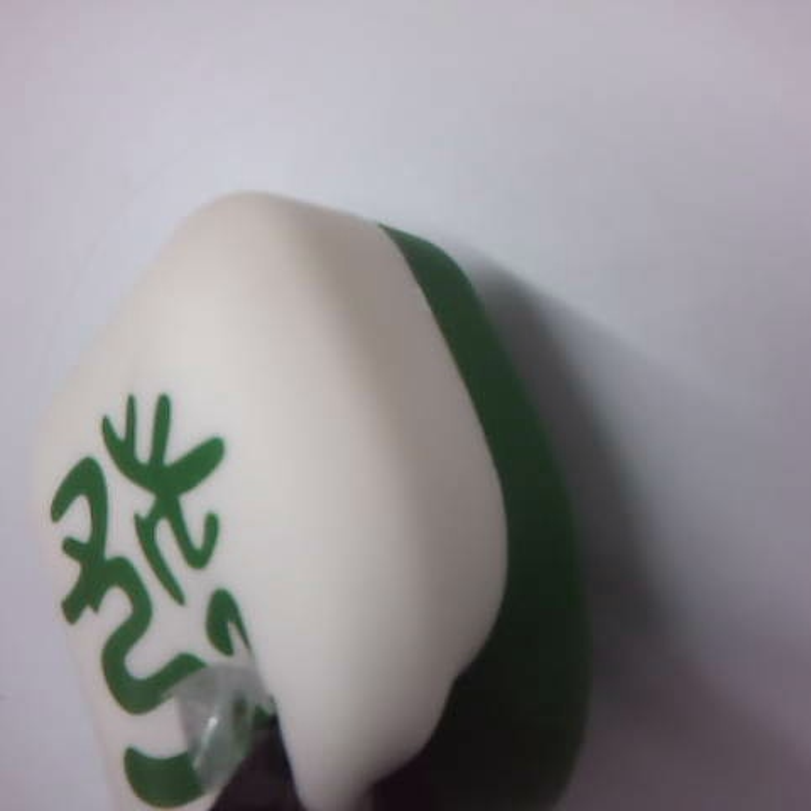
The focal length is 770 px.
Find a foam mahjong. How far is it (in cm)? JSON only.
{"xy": [321, 541], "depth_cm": 9.4}
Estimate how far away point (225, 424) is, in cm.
10.4
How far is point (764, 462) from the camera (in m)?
0.14
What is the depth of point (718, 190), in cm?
14.2
